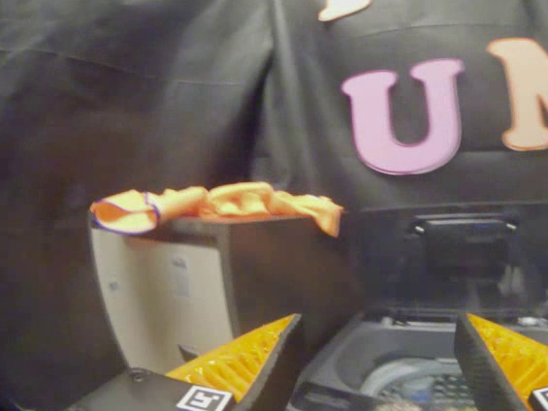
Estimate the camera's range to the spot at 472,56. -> 52.4 centimetres
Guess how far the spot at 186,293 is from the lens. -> 33.7 centimetres
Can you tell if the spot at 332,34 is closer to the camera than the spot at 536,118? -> nope
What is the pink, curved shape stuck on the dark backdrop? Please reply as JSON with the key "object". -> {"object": "letter U"}
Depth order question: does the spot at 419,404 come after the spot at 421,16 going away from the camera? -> nope
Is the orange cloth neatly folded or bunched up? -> The orange cloth is bunched up.
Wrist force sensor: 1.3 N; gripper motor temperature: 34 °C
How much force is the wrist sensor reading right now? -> The wrist force sensor is reading 1.3 N.
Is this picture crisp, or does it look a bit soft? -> A bit soft and grainy
